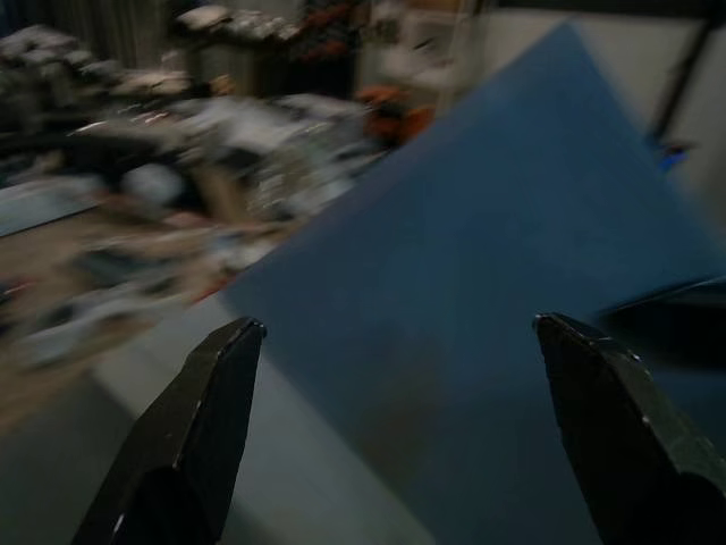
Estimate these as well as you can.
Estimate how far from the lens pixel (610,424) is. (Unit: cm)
about 7.5 cm
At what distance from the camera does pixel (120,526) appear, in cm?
about 5.7 cm
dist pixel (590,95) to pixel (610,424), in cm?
about 11.4 cm
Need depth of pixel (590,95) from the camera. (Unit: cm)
about 14.9 cm
